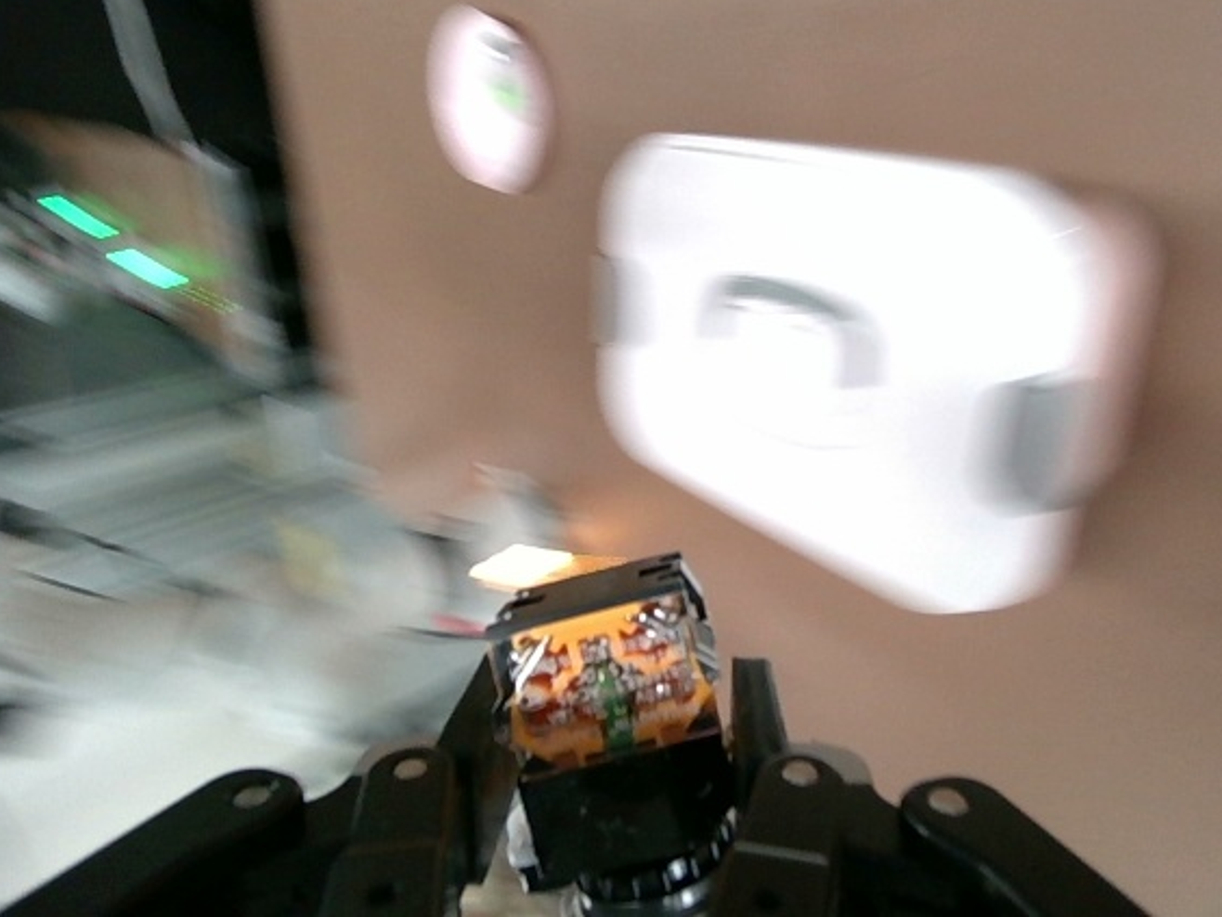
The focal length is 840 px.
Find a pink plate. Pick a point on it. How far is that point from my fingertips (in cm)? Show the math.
Where the fingertips would meet: at (632, 705), depth ≈ 16.4 cm
Pink plate: at (490, 96), depth ≈ 93.4 cm
Ahead = object depth − fingertip depth = 93.4 − 16.4 = 77.0 cm
Right of the fingertips ≈ -20.9 cm
Down from the fingertips ≈ -39.9 cm
Distance = √(ahead² + right² + down²) = √(77.0² + (-20.9)² + (-39.9)²) = 89.2 cm
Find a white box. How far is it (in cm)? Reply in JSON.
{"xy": [856, 365], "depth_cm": 44.8}
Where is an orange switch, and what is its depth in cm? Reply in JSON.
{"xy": [607, 683], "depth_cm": 13.3}
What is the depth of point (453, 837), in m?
0.109
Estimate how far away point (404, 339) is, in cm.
129.6
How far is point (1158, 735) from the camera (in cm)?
55.1
